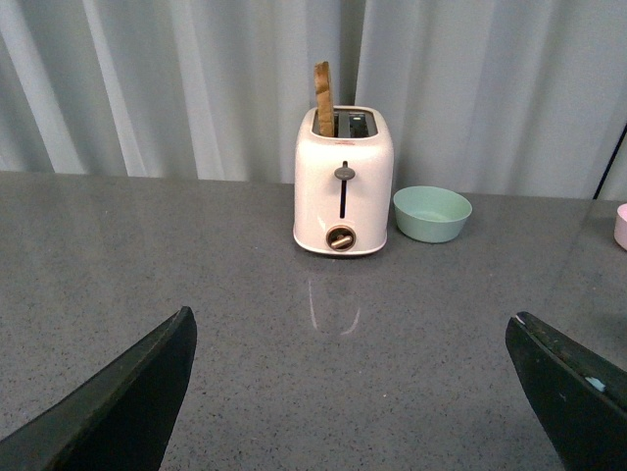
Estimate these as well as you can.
Operator: Advance the TCP 600 mm along its approach direction: would it remain short of the cream toaster at pixel (343, 172)?
(1) No
(2) Yes
Robot: (1)
